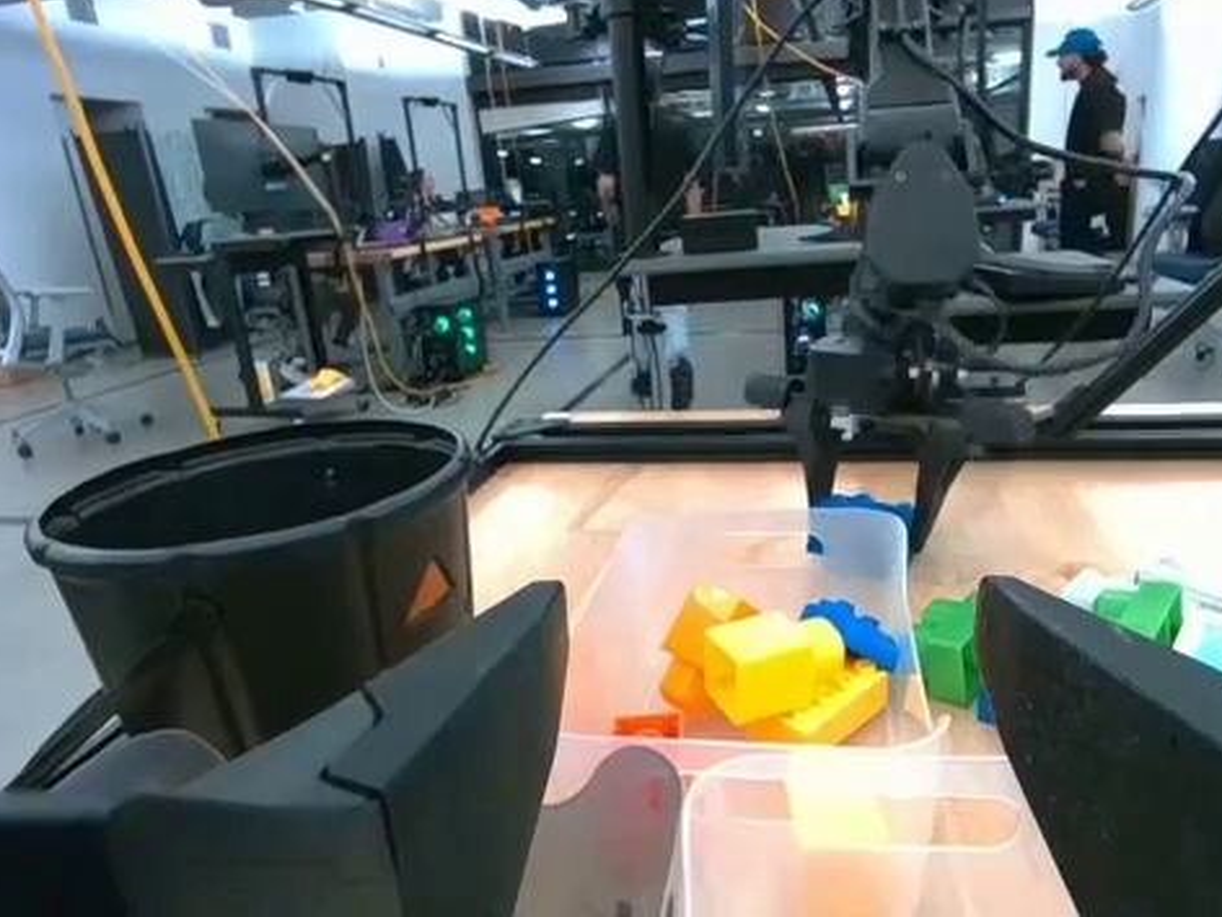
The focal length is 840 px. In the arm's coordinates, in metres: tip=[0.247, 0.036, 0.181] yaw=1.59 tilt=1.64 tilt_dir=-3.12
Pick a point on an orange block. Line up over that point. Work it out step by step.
Orange block: at (715, 604)
Where the gripper would land: below the image
Gap right in the image ≈ -0.010 m
Gap up in the image ≈ 0.274 m
Image right, in the arm's axes = (cos(yaw), sin(yaw)) = (cos(1.59), sin(1.59)) = (-0.019, 1.000)
Image up, in the arm's axes = (-sin(yaw), cos(yaw)) = (-1.000, -0.019)
Move = gap right × image right + gap up × image up = -0.010 × (-0.019, 1.000) + 0.274 × (-1.000, -0.019) = (-0.274, -0.015) m
Goal = tip + move = (0.247, 0.036) + (-0.274, -0.015) = (-0.027, 0.021) m
Length of the move = √((-0.274)² + (-0.015)²) = 0.274 m
Lined up already (within 0.02 m)? 0.274 ≥ 0.02, so no
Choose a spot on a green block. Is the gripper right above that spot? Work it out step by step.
Green block: at (946, 633)
Where the gripper would land: below the image
Gap right in the image ≈ 0.107 m
Gap up in the image ≈ 0.287 m
Image right, in the arm's axes = (cos(yaw), sin(yaw)) = (cos(1.59), sin(1.59)) = (-0.019, 1.000)
Image up, in the arm's axes = (-sin(yaw), cos(yaw)) = (-1.000, -0.019)
Move = gap right × image right + gap up × image up = 0.107 × (-0.019, 1.000) + 0.287 × (-1.000, -0.019) = (-0.289, 0.102) m
Goal = tip + move = (0.247, 0.036) + (-0.289, 0.102) = (-0.042, 0.138) m
Length of the move = √((-0.289)² + 0.102²) = 0.306 m
Lined up (within 0.02 m)? 0.306 ≥ 0.02, so no
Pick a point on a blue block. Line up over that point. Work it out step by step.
Blue block: at (866, 635)
Where the gripper would land: below the image
Gap right in the image ≈ 0.060 m
Gap up in the image ≈ 0.256 m
Image right, in the arm's axes = (cos(yaw), sin(yaw)) = (cos(1.59), sin(1.59)) = (-0.019, 1.000)
Image up, in the arm's axes = (-sin(yaw), cos(yaw)) = (-1.000, -0.019)
Move = gap right × image right + gap up × image up = 0.060 × (-0.019, 1.000) + 0.256 × (-1.000, -0.019) = (-0.257, 0.055) m
Goal = tip + move = (0.247, 0.036) + (-0.257, 0.055) = (-0.010, 0.091) m
Length of the move = √((-0.257)² + 0.055²) = 0.263 m
Lined up already (within 0.02 m)? 0.263 ≥ 0.02, so no
